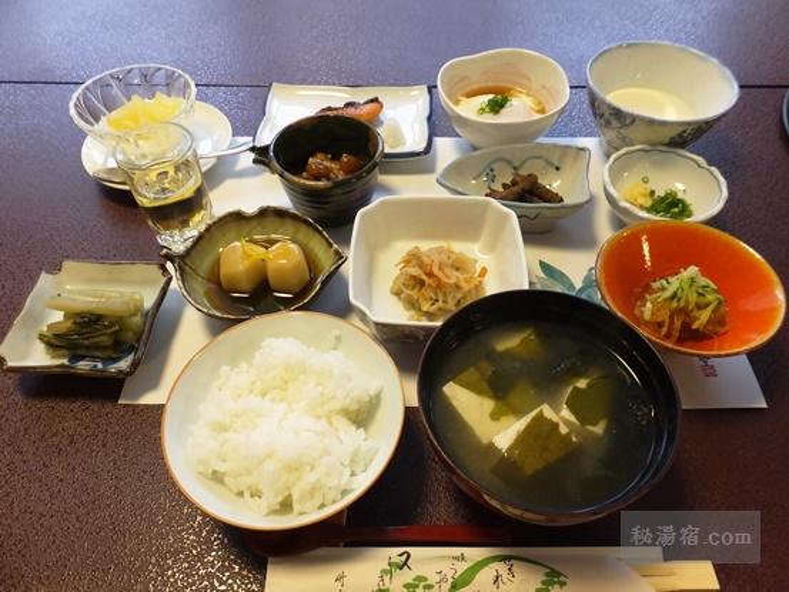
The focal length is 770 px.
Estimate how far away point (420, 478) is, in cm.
37.5
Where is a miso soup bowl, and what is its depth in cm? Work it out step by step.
Position in the image: (562, 318)
Edge pixels: (437, 333), (674, 450)
Span in pixels = √((674 - 437)² + (450 - 333)²) = 264 px
Real span ≈ 12.3 cm
Depth = focal length · real span / span in pixels = 770 · 12.3 / 264 = 35.9 cm
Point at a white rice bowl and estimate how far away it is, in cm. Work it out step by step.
Position in the image: (283, 421)
Edge pixels: (171, 472), (394, 370)
Span in pixels = √((394 - 171)² + (472 - 370)²) = 245 px
Real span ≈ 11.5 cm
Depth = focal length · real span / span in pixels = 770 · 11.5 / 245 = 36.1 cm
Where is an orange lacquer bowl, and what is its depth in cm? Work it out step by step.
Position in the image: (712, 261)
Edge pixels: (601, 247), (784, 313)
Span in pixels = √((784 - 601)² + (313 - 247)²) = 195 px
Real span ≈ 10.4 cm
Depth = focal length · real span / span in pixels = 770 · 10.4 / 195 = 41.1 cm
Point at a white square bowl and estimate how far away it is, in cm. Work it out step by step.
Position in the image: (428, 231)
Edge pixels: (350, 280), (517, 221)
Span in pixels = √((517 - 350)² + (280 - 221)²) = 177 px
Real span ≈ 10.5 cm
Depth = focal length · real span / span in pixels = 770 · 10.5 / 177 = 45.7 cm
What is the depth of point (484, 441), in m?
0.35
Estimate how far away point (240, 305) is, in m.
0.43
